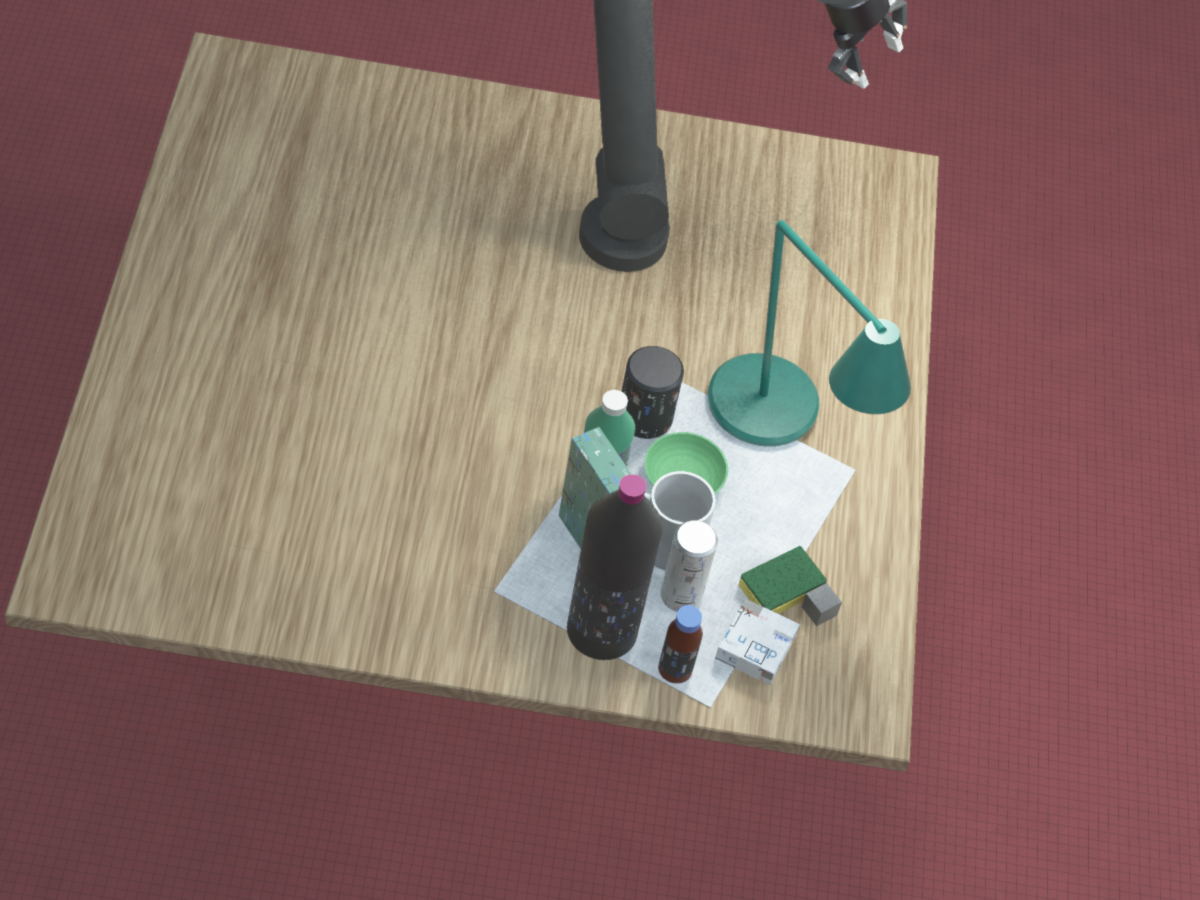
Along the camera's viewing axis, the surface at (700, 570) is 9.1 feet out.
Relative to the camera, the surface at (589, 116) sits at a depth of 10.9 feet.
Measured in 3D, the distance from the surface at (667, 277) to the bowl at (687, 458) is 1.0 feet.
The distance between the camera and the can at (652, 389) comes out to 9.5 feet.
Taking depth into account, the box at (757, 641) and the can at (652, 389) are 1.1 feet apart.
From the lens, the bowl at (687, 458) is about 9.8 feet away.
